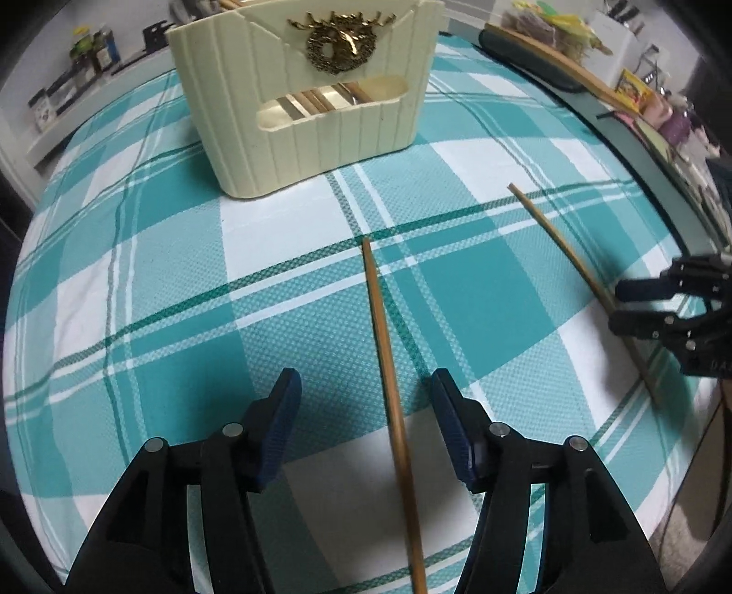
1. What's the distance to point (x=243, y=289) from the camera position? Give it in cm.
The camera is separated from point (x=243, y=289) by 14.2 cm.
2. closest to cam between point (x=497, y=485) and point (x=441, y=509)?
In the comparison between point (x=497, y=485) and point (x=441, y=509), the closer to the camera is point (x=497, y=485).
3. Estimate the camera's range to point (x=230, y=244). Give it in cm.
Looking through the camera, point (x=230, y=244) is about 15.4 cm away.
4. Depth check: is point (x=507, y=181) in front of point (x=351, y=210) from the camera's point of view? (Y/N)
N
5. Does the gap between the lens and point (x=139, y=379) exceed 20 cm? (Y/N)
N
6. Measure how far point (x=243, y=289) and point (x=139, y=379) are from each other. Give it in cm.
The direct distance between point (x=243, y=289) and point (x=139, y=379) works out to 8.3 cm.
